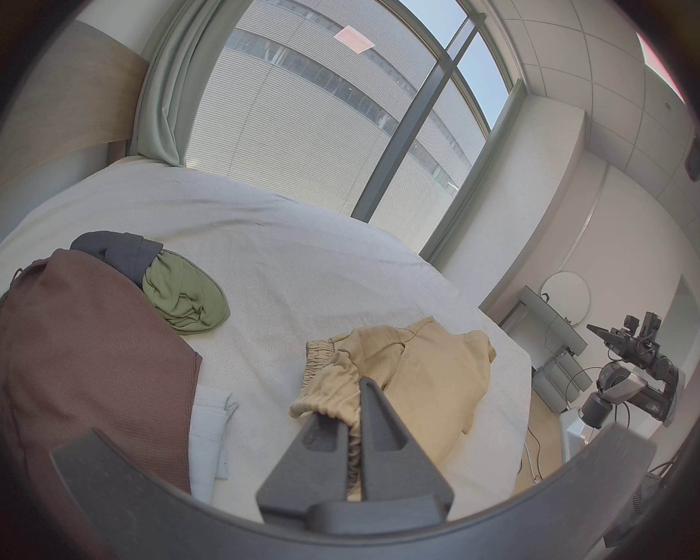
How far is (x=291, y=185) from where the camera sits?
1.165 meters

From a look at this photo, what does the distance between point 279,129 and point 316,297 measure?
1.114m

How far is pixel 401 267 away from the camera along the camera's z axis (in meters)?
0.867

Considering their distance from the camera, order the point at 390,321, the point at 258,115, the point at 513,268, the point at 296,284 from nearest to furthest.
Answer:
the point at 296,284, the point at 390,321, the point at 258,115, the point at 513,268

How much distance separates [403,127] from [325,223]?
1121mm

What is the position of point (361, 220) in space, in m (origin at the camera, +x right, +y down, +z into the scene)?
(0.100, -0.488, 1.496)

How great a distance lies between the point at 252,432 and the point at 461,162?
7.921 feet

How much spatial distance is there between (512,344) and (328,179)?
1.575m

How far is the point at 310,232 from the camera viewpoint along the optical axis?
67.1 cm

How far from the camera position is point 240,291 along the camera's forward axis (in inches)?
11.27

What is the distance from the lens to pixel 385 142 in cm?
127.6

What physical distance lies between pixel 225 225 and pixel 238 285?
0.744 ft

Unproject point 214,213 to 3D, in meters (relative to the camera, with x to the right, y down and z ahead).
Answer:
(-0.368, -0.184, 0.432)

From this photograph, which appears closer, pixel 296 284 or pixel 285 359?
pixel 285 359

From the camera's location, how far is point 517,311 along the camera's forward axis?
1820 millimetres

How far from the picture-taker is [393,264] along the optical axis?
843mm

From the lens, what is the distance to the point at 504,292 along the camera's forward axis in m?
2.020

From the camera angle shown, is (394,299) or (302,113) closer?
(394,299)

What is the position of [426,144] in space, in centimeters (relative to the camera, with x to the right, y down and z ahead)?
(65.8, -116.1, 132.3)

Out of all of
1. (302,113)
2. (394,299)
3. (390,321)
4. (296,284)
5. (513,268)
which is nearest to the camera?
(296,284)

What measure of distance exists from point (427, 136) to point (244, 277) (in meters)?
1.758

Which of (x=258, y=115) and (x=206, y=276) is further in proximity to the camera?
(x=258, y=115)

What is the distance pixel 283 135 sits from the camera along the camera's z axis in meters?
0.926
